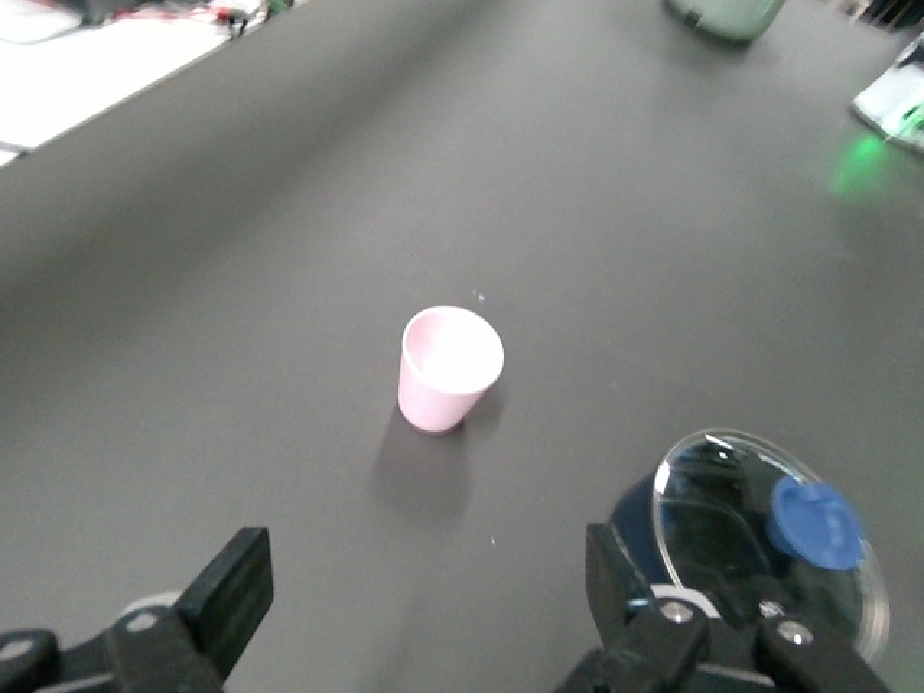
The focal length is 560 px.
**If the saucepan got shoved away from the cup, would it move to the right from the camera's view?**
Yes

**If a visual-servo error is the saucepan's pixel position minus the cup's, does the x part of that error point right or left?**
Right

